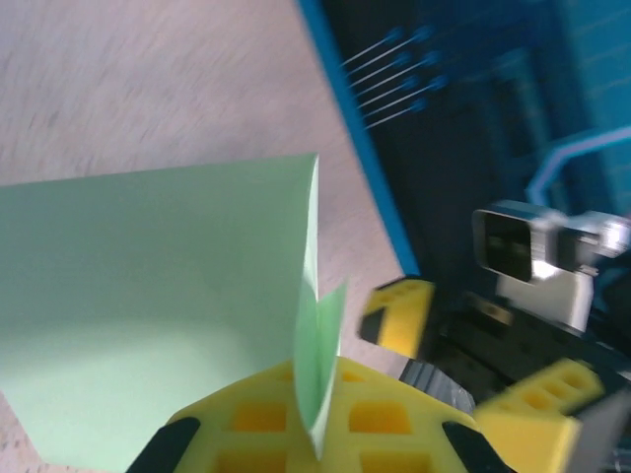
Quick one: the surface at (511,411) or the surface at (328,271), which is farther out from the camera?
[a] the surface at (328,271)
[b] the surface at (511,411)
[a]
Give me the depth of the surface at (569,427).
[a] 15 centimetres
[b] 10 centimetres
[a]
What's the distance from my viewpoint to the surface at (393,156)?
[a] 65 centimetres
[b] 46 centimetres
[a]
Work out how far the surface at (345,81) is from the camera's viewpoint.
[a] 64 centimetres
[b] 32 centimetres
[a]
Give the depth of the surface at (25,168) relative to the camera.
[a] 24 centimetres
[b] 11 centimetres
[a]
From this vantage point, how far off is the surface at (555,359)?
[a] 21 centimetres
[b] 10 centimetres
[a]
